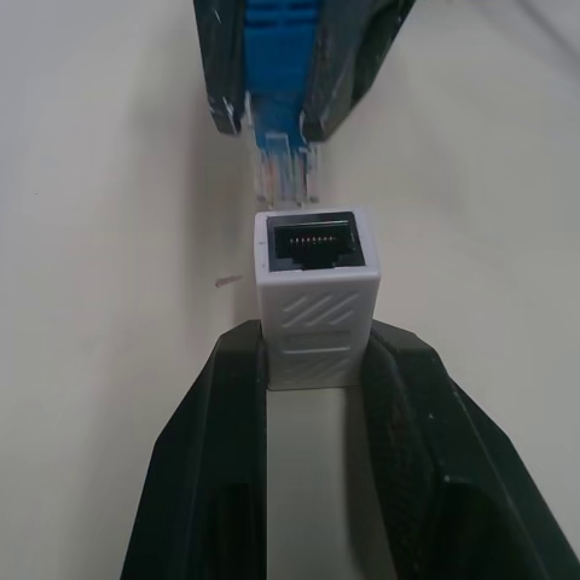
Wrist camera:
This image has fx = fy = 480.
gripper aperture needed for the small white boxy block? 1.9 cm.
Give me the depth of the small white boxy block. 8.0 cm.
